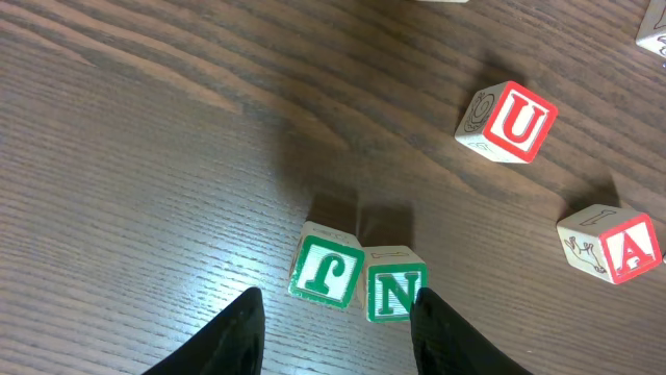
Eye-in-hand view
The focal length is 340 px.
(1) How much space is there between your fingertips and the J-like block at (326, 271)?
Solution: 6.3 cm.
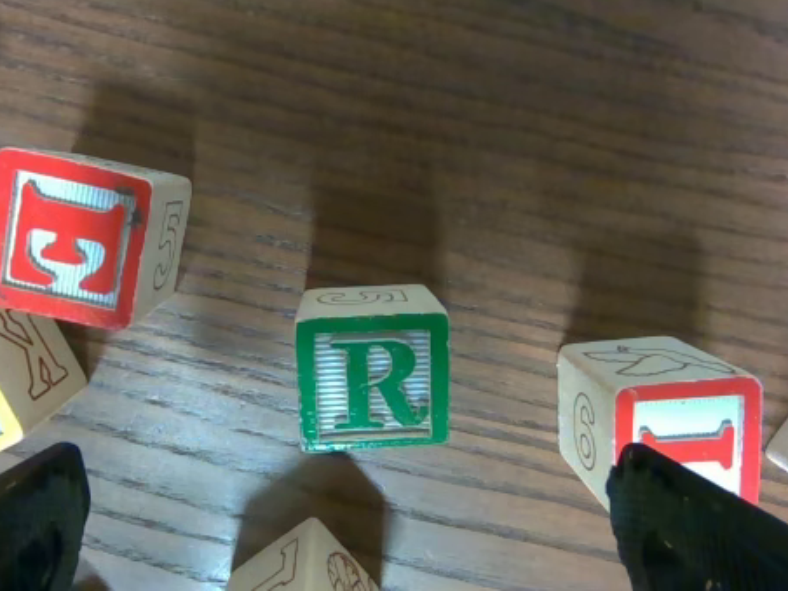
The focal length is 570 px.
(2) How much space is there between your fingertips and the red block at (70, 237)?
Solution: 6.6 cm.
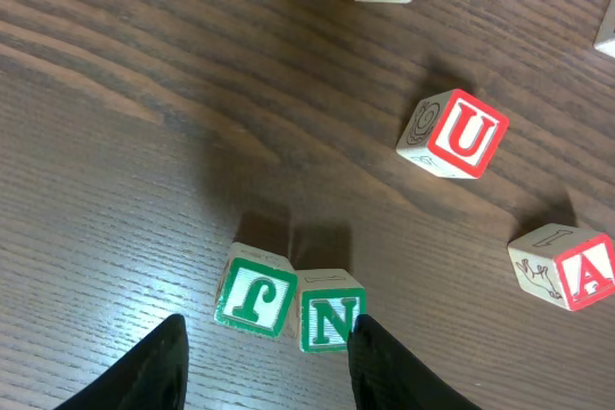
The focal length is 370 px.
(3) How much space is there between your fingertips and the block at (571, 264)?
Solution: 16.4 cm.
